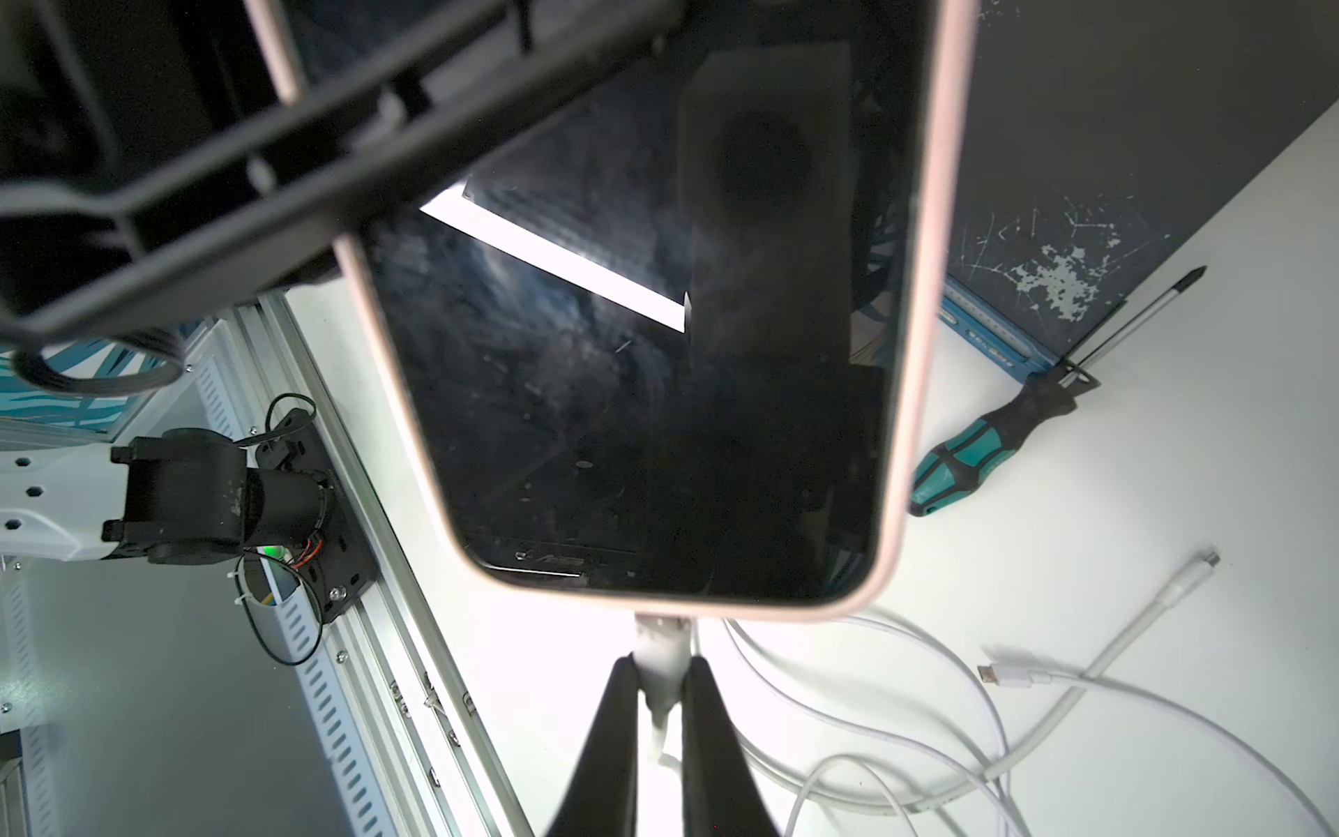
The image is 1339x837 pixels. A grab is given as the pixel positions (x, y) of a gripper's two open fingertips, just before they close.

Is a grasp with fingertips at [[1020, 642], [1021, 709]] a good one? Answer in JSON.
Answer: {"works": true}

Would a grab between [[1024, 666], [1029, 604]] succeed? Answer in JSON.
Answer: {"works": false, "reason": "misses"}

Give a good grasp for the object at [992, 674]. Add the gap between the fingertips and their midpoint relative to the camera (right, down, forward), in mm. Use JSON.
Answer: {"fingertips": [[1022, 646], [1026, 707]], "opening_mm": 29, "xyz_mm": [202, 136, 260]}

